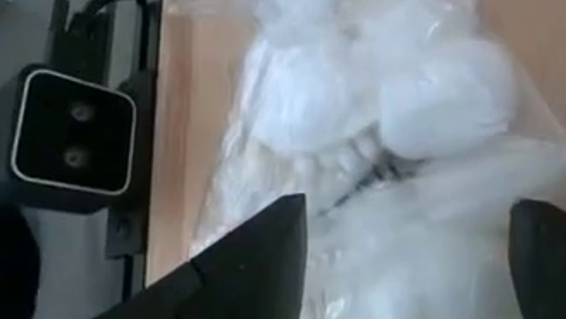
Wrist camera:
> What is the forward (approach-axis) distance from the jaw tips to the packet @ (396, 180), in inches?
0.7 inches.
